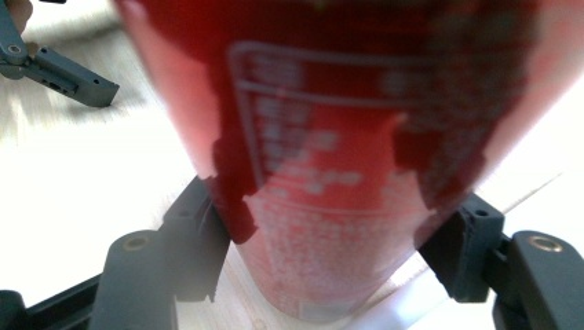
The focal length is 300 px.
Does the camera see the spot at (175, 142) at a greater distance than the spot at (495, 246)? yep
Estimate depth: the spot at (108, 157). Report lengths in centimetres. 17.1
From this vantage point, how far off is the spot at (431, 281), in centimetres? 12.4
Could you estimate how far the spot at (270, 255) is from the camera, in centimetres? 6.8
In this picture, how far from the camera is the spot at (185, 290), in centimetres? 7.4
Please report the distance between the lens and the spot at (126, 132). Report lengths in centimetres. 18.1
